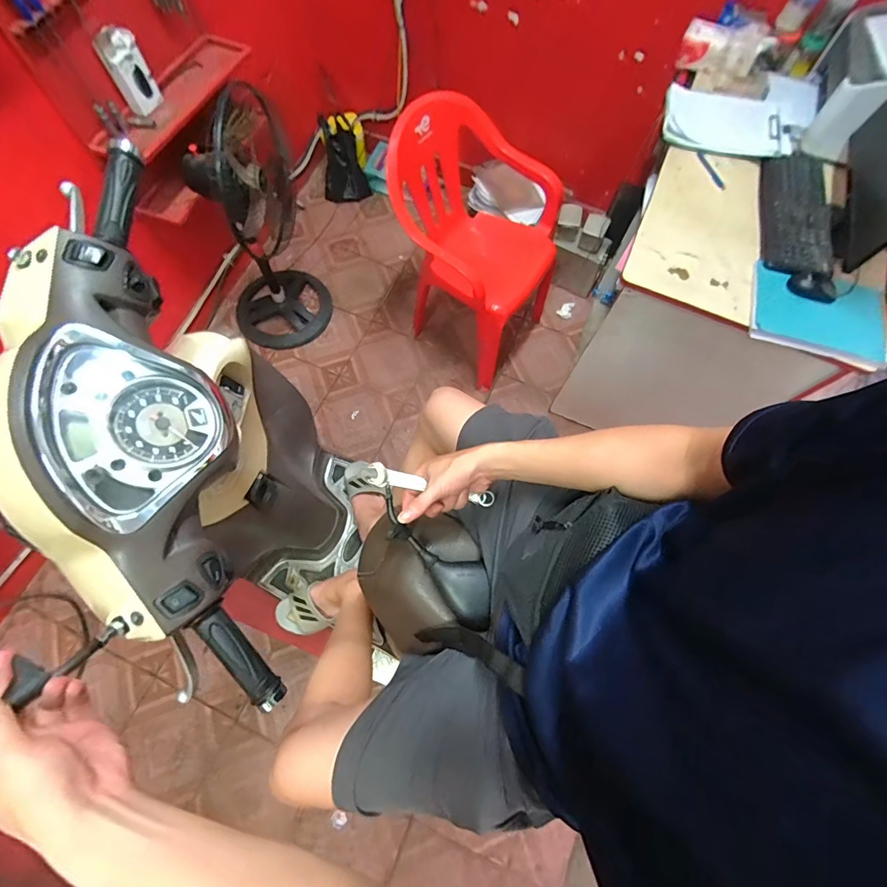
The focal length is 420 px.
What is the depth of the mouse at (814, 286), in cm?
96.9
